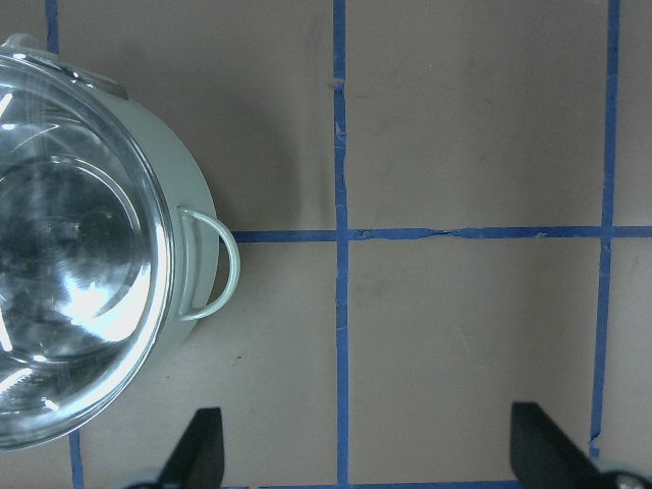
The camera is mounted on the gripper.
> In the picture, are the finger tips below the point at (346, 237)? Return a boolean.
true
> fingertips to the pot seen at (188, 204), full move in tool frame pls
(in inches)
left 4.1 inches; up 2.6 inches; forward 6.4 inches
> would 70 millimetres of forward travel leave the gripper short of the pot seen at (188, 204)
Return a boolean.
true
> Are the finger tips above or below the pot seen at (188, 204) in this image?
below
